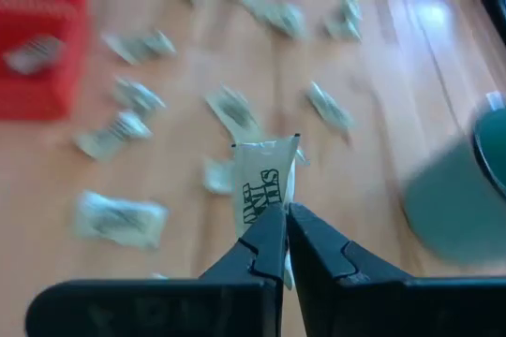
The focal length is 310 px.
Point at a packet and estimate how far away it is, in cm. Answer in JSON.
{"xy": [120, 220], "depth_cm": 21.6}
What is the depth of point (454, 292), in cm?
3.5
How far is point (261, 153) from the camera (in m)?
0.11
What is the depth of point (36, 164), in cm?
22.8
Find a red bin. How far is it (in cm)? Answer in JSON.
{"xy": [7, 95], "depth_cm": 20.5}
